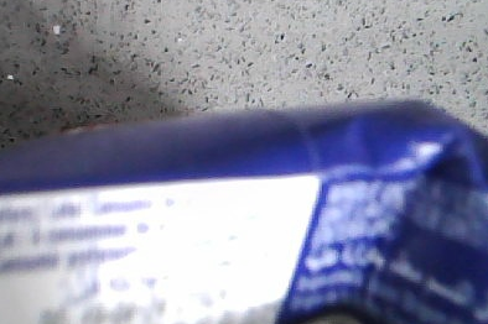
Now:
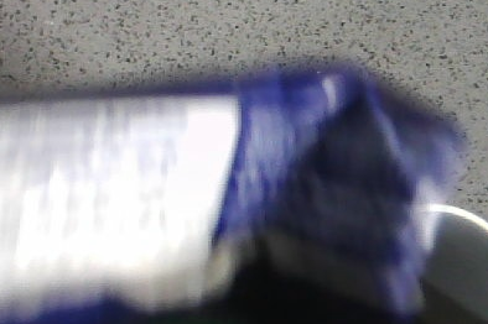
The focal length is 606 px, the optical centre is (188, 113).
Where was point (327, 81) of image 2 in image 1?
moved
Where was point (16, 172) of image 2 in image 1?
moved
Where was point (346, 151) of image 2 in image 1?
moved
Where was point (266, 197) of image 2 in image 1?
moved
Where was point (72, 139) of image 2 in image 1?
moved
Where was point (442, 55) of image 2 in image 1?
out of view
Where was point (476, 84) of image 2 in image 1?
out of view
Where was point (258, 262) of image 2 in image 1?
on the gripper
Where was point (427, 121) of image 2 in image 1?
on the gripper
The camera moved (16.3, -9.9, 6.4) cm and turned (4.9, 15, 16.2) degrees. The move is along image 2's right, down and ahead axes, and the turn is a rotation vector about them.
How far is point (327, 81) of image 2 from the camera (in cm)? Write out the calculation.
In image 1: it moved, so can't triangulate
Estimated depth ~ 8.4 cm
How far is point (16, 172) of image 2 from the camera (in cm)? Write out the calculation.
In image 1: it moved, so can't triangulate
Estimated depth ~ 7.6 cm
